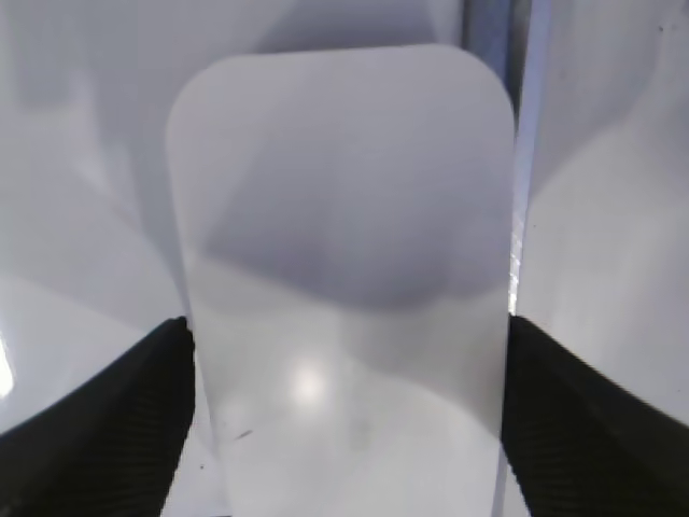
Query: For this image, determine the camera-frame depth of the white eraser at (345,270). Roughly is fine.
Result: The z-distance from the camera to the white eraser at (345,270) is 10 cm.
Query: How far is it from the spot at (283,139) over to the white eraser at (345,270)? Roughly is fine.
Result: The straight-line distance between the spot at (283,139) and the white eraser at (345,270) is 3 cm.
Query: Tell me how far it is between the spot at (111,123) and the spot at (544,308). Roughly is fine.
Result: Between the spot at (111,123) and the spot at (544,308), the distance is 12 cm.
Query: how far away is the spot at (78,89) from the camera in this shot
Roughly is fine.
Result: The estimated depth of the spot at (78,89) from the camera is 11 cm.
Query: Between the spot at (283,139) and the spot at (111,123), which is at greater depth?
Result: Of the spot at (283,139) and the spot at (111,123), the more distant from the viewpoint is the spot at (111,123).
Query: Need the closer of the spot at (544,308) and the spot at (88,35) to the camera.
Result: Between the spot at (544,308) and the spot at (88,35), the one closer to the camera is the spot at (88,35).
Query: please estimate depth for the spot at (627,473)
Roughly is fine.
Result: The range from the camera to the spot at (627,473) is 7 cm.
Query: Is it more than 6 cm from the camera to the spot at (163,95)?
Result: Yes.
